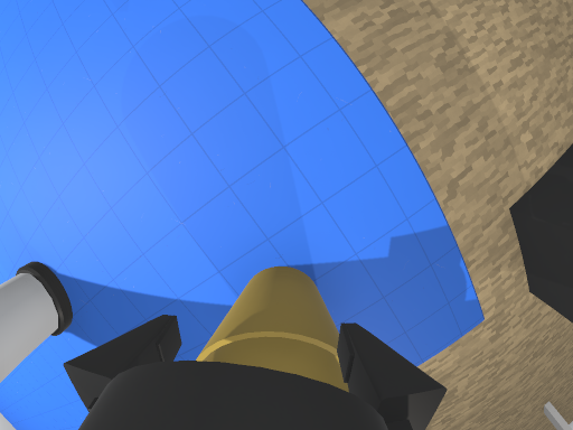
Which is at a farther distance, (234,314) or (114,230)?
(114,230)

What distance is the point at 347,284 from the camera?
0.725 ft

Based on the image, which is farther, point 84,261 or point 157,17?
point 84,261

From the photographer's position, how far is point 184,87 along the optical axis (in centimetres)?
18.9

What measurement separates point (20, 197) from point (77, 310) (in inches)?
5.62

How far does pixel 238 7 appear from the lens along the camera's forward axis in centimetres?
17.4

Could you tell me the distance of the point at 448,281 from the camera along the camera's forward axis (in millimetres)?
220

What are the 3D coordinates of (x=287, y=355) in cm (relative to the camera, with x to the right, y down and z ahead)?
(0.0, 10.9, 19.9)

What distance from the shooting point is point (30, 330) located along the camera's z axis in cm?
17.3

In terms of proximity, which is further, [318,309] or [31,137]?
[31,137]

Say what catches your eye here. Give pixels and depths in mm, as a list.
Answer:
- cup (280,315): 130 mm

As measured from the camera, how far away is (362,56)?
84.6 centimetres

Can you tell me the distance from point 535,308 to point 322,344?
1.731 m

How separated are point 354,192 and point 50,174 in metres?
0.282

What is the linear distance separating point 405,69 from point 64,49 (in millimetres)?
996

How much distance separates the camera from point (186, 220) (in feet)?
0.694

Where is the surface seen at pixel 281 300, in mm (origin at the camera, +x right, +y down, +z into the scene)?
(-3, 47, 149)

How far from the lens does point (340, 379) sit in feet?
0.476
